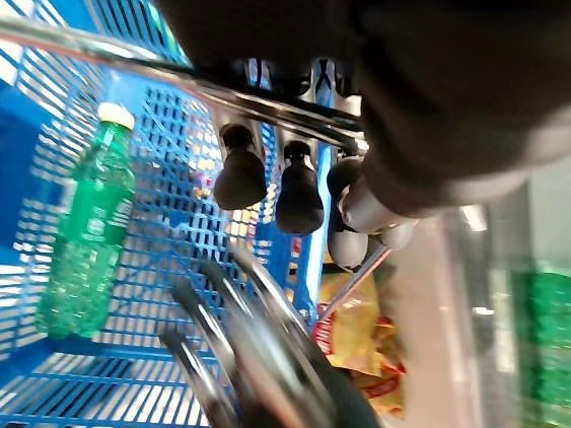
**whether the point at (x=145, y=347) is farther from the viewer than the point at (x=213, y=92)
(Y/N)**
Y

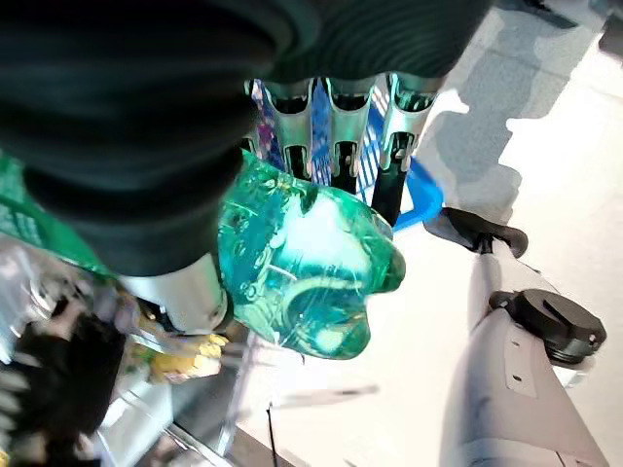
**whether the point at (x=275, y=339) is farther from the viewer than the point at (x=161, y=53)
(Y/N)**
Y

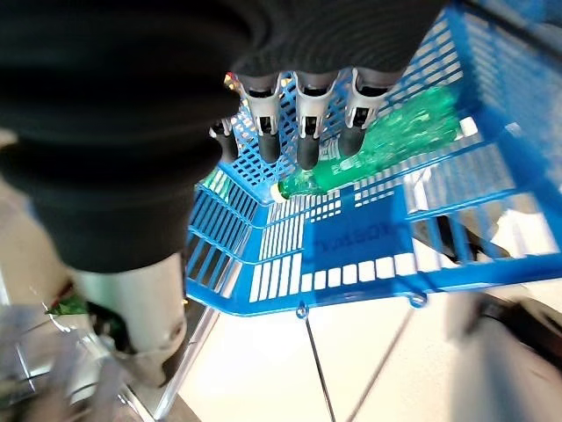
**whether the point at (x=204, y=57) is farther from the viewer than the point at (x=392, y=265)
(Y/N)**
N

